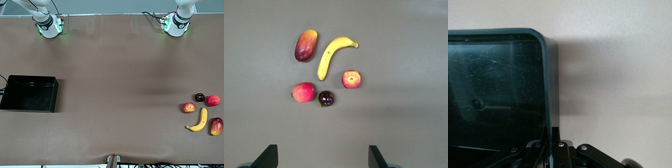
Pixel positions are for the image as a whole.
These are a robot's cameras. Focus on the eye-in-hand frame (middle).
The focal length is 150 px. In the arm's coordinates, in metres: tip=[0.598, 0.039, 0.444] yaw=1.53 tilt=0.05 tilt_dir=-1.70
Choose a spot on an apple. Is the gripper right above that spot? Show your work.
Apple: pixel (351, 79)
Where the gripper would land: (336, 101)
Offset right in the picture ≈ 0.057 m
Offset up in the picture ≈ 0.083 m
Picture right, in the arm's axes = (cos(yaw), sin(yaw)) = (cos(1.53), sin(1.53)) = (0.041, 0.999)
Picture up, in the arm's axes = (-sin(yaw), cos(yaw)) = (-0.999, 0.041)
Move = offset right · picture right + offset up · picture up = 0.057 · (0.041, 0.999) + 0.083 · (-0.999, 0.041) = (-0.081, 0.060) m
Goal = tip + move = (0.598, 0.039) + (-0.081, 0.060) = (0.517, 0.099) m
Distance to move = √((-0.081)² + 0.060²) = 0.101 m
Lined up (within 0.02 m)? 0.101 ≥ 0.02, so no
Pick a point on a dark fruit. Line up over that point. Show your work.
Dark fruit: pixel (325, 98)
Where the gripper would land: (336, 101)
Offset right in the picture ≈ -0.035 m
Offset up in the picture ≈ 0.018 m
Picture right, in the arm's axes = (cos(yaw), sin(yaw)) = (cos(1.53), sin(1.53)) = (0.041, 0.999)
Picture up, in the arm's axes = (-sin(yaw), cos(yaw)) = (-0.999, 0.041)
Move = offset right · picture right + offset up · picture up = -0.035 · (0.041, 0.999) + 0.018 · (-0.999, 0.041) = (-0.019, -0.034) m
Goal = tip + move = (0.598, 0.039) + (-0.019, -0.034) = (0.579, 0.005) m
Distance to move = √((-0.019)² + (-0.034)²) = 0.039 m
Lined up before the move (within 0.02 m)? 0.039 ≥ 0.02, so no
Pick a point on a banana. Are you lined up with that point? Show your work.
Banana: pixel (329, 57)
Where the gripper would land: (336, 101)
Offset right in the picture ≈ -0.022 m
Offset up in the picture ≈ 0.163 m
Picture right, in the arm's axes = (cos(yaw), sin(yaw)) = (cos(1.53), sin(1.53)) = (0.041, 0.999)
Picture up, in the arm's axes = (-sin(yaw), cos(yaw)) = (-0.999, 0.041)
Move = offset right · picture right + offset up · picture up = -0.022 · (0.041, 0.999) + 0.163 · (-0.999, 0.041) = (-0.164, -0.015) m
Goal = tip + move = (0.598, 0.039) + (-0.164, -0.015) = (0.434, 0.024) m
Distance to move = √((-0.164)² + (-0.015)²) = 0.165 m
Lined up (within 0.02 m)? 0.165 ≥ 0.02, so no
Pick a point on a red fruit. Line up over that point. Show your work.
Red fruit: pixel (303, 92)
Where the gripper would land: (336, 101)
Offset right in the picture ≈ -0.112 m
Offset up in the picture ≈ 0.041 m
Picture right, in the arm's axes = (cos(yaw), sin(yaw)) = (cos(1.53), sin(1.53)) = (0.041, 0.999)
Picture up, in the arm's axes = (-sin(yaw), cos(yaw)) = (-0.999, 0.041)
Move = offset right · picture right + offset up · picture up = -0.112 · (0.041, 0.999) + 0.041 · (-0.999, 0.041) = (-0.046, -0.110) m
Goal = tip + move = (0.598, 0.039) + (-0.046, -0.110) = (0.552, -0.071) m
Distance to move = √((-0.046)² + (-0.110)²) = 0.119 m
Lined up before the move (within 0.02 m)? 0.119 ≥ 0.02, so no
